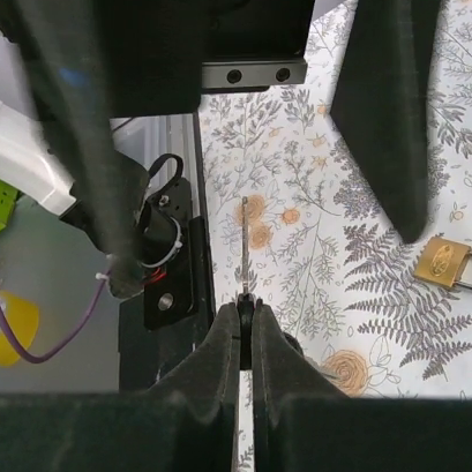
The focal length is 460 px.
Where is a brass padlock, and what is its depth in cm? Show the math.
Pixel: (443, 259)
Opposite edges: (452, 288), (465, 245)
Span in pixels = sqrt((465 - 452)**2 + (288 - 245)**2) = 45 px
Real span ~ 3.5 cm
Distance = focal length * real span / span in pixels = 460 * 3.5 / 45 = 35.8 cm
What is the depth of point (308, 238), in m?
0.440
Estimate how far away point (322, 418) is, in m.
0.034
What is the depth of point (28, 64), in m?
0.135
